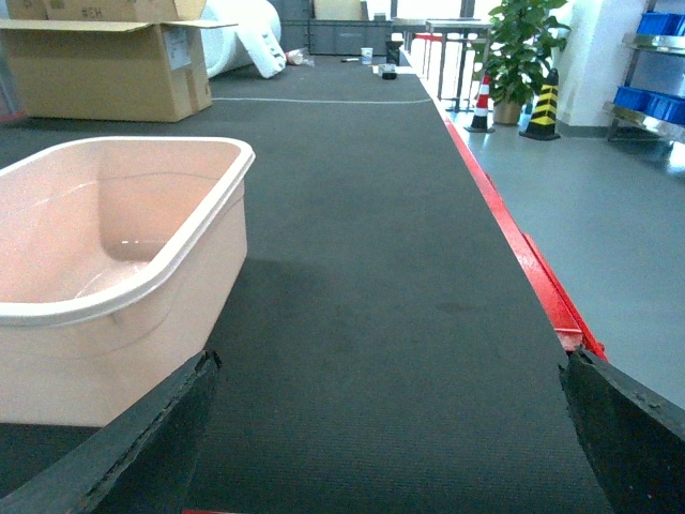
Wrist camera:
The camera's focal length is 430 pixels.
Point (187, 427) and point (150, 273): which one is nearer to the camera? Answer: Point (187, 427).
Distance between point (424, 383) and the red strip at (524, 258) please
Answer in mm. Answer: 284 mm.
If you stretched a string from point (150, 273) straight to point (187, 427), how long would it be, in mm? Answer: 197 mm.
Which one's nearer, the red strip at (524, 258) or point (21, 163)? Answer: Point (21, 163).
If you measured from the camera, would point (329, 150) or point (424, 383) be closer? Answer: Point (424, 383).
